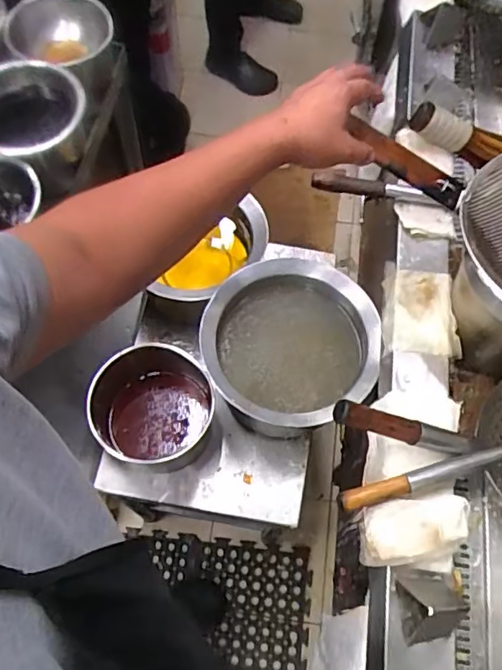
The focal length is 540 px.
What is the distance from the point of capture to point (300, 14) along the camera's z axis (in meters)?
2.374

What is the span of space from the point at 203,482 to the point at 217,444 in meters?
0.073

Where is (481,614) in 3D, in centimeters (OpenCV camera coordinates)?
(29.0, 35.1, 66.6)

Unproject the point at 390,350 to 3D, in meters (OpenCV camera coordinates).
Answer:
(0.195, 0.023, 0.760)

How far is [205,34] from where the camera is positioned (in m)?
2.118

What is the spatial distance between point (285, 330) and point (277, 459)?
233 mm

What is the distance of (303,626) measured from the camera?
51.57 inches

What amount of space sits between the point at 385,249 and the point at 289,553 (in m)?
0.793

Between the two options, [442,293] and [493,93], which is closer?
[442,293]

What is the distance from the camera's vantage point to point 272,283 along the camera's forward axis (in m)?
0.925

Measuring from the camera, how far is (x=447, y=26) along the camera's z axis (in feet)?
3.172

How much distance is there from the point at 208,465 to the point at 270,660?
2.121ft

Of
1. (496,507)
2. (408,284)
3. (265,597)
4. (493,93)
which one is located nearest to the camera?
(496,507)

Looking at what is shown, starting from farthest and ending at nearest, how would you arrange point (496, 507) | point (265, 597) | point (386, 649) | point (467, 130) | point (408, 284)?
point (265, 597)
point (467, 130)
point (408, 284)
point (496, 507)
point (386, 649)

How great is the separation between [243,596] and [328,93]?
1206mm

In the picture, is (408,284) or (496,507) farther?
(408,284)

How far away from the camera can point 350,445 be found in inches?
41.42

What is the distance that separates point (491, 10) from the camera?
1.063 metres

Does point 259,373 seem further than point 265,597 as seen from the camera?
No

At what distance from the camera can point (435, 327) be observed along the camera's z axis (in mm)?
753

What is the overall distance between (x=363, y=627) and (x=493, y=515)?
0.232 metres

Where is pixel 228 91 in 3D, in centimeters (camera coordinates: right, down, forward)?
(-8.6, -91.9, 210.6)

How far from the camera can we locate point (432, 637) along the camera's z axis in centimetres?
58.0
